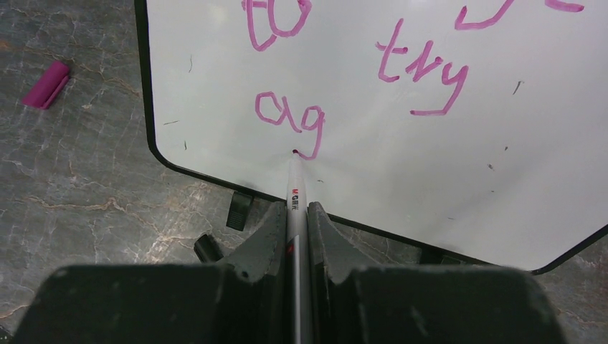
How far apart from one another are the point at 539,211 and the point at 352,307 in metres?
0.201

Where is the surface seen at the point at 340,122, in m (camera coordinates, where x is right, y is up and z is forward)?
(0.021, 0.029, 0.175)

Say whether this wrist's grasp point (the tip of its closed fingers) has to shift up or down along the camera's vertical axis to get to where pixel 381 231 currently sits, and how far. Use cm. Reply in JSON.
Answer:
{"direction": "down", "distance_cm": 2.5}

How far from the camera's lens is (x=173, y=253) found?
0.234 metres

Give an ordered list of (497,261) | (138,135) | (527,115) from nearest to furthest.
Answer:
(527,115), (497,261), (138,135)

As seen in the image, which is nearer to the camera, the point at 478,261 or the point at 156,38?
the point at 156,38

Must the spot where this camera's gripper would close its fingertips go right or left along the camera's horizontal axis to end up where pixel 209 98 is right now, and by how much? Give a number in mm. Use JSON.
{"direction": "left", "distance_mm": 53}

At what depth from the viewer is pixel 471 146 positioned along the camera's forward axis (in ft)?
0.556

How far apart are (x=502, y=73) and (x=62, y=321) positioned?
17.5 centimetres

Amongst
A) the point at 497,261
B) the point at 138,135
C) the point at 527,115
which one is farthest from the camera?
the point at 138,135

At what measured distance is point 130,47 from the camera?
0.257 m

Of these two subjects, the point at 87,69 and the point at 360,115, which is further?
the point at 87,69

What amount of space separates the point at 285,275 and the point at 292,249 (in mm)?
14

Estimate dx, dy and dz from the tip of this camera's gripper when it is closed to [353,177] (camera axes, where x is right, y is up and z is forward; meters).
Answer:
(0.034, 0.015, 0.048)

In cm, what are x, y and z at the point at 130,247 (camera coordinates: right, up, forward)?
(-13.0, -5.6, 23.2)

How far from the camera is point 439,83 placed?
0.498ft

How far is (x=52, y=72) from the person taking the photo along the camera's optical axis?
0.240 m

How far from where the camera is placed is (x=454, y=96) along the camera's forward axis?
0.506ft

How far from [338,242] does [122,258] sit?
0.669ft

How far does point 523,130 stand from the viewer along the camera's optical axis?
0.159 metres

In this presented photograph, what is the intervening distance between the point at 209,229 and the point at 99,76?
0.511 ft

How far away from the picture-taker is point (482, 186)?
0.184 metres

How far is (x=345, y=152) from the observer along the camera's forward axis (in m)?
0.187

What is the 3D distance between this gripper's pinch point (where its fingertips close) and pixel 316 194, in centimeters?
6.4

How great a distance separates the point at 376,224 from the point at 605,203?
131 mm

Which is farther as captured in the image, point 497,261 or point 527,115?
point 497,261

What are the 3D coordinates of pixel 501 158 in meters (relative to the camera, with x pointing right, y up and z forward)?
(0.111, 0.008, 0.171)
